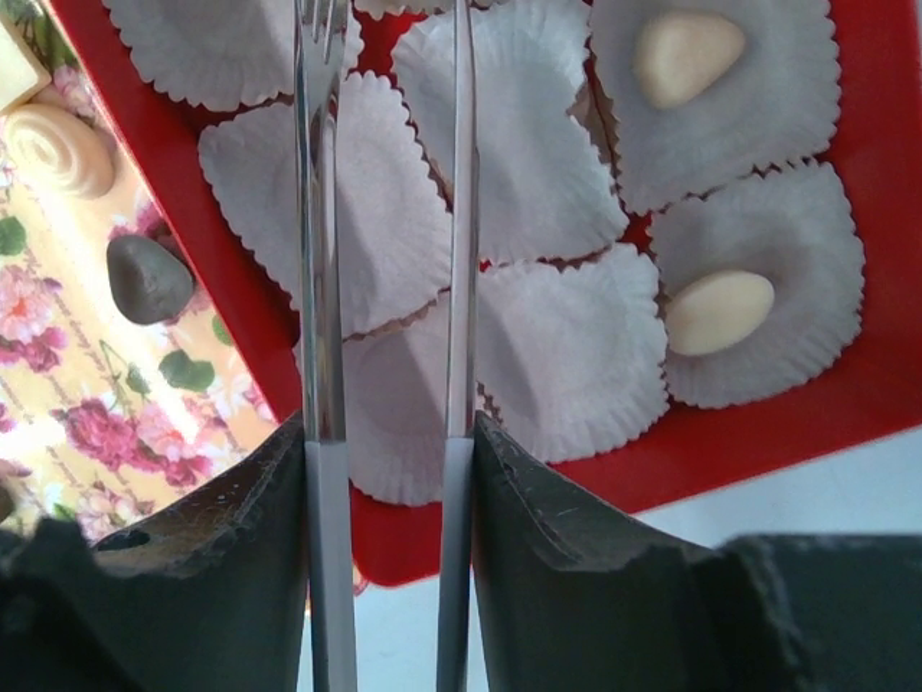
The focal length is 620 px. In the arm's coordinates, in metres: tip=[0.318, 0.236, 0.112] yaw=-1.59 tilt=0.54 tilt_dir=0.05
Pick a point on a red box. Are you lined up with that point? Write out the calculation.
Red box: at (883, 389)
Going straight down, the gripper lands at: (400, 314)
Error right in the image ≈ 0.163 m
Error up in the image ≈ -0.019 m
Image right, in the arm's axes = (cos(yaw), sin(yaw)) = (cos(-1.59), sin(-1.59)) = (-0.019, -1.000)
Image up, in the arm's axes = (-sin(yaw), cos(yaw)) = (1.000, -0.019)
Move = error right × image right + error up × image up = 0.163 × (-0.019, -1.000) + (-0.019) × (1.000, -0.019) = (-0.022, -0.163) m
Goal = tip + move = (0.318, 0.236) + (-0.022, -0.163) = (0.296, 0.073) m
Length of the move = √((-0.022)² + (-0.163)²) = 0.164 m
Lined up (within 0.02 m)? 0.164 ≥ 0.02, so no
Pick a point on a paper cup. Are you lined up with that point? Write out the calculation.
Paper cup: at (757, 123)
Going straight down, the gripper lands at: (400, 314)
Error right in the image ≈ 0.117 m
Error up in the image ≈ 0.066 m
Image right, in the arm's axes = (cos(yaw), sin(yaw)) = (cos(-1.59), sin(-1.59)) = (-0.019, -1.000)
Image up, in the arm's axes = (-sin(yaw), cos(yaw)) = (1.000, -0.019)
Move = error right × image right + error up × image up = 0.117 × (-0.019, -1.000) + 0.066 × (1.000, -0.019) = (0.064, -0.118) m
Goal = tip + move = (0.318, 0.236) + (0.064, -0.118) = (0.382, 0.118) m
Length of the move = √(0.064² + (-0.118)²) = 0.134 m
Lined up (within 0.02 m)? 0.134 ≥ 0.02, so no
